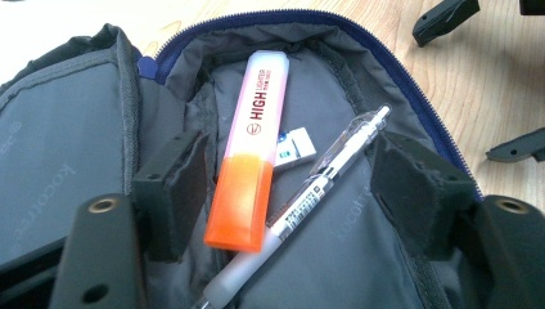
Query: If I poke the pen at (368,124) on its right side, will it slide toward the centre of the photo?
Result: yes
Query: If the pen at (368,124) and the highlighter at (235,225) traded places, would the pen at (368,124) end up to the left or right of the highlighter at (235,225)?
Result: left
